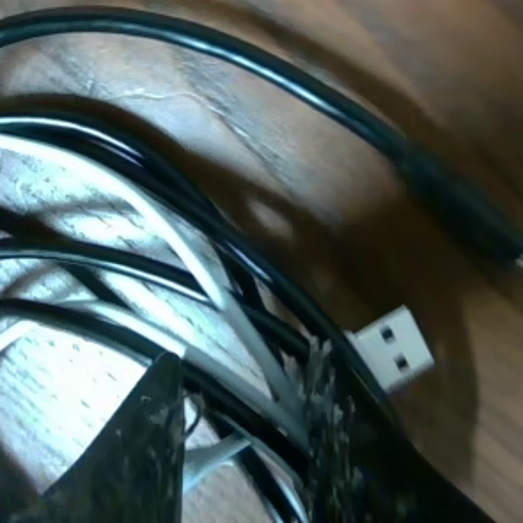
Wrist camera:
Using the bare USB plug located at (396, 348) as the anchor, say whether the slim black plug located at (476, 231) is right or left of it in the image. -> right
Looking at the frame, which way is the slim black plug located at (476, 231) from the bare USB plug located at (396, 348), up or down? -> up
